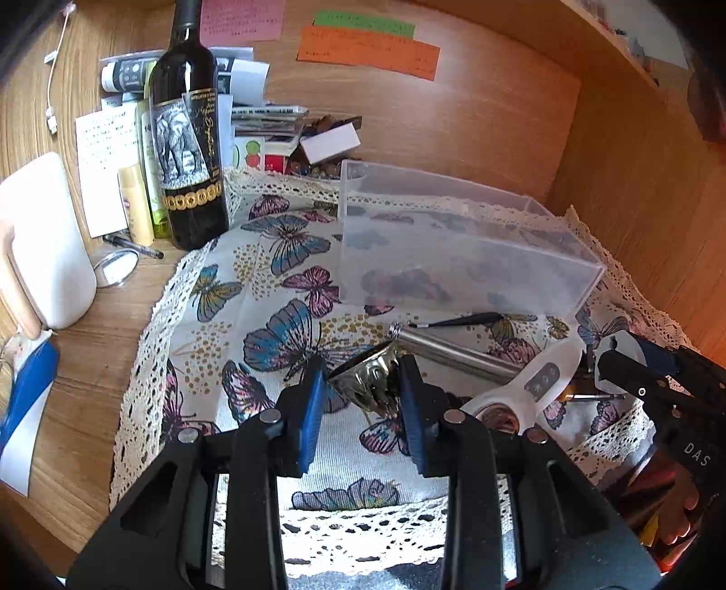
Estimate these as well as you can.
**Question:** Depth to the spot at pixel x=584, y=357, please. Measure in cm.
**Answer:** 18.1

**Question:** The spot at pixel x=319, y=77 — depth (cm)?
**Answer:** 31.2

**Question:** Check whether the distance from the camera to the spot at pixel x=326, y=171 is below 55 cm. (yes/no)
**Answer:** Yes

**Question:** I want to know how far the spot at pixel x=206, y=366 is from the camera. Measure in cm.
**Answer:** 14.4

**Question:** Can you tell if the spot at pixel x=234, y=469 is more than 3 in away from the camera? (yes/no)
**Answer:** No

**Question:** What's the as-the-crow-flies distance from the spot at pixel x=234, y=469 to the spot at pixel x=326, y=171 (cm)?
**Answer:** 34.5

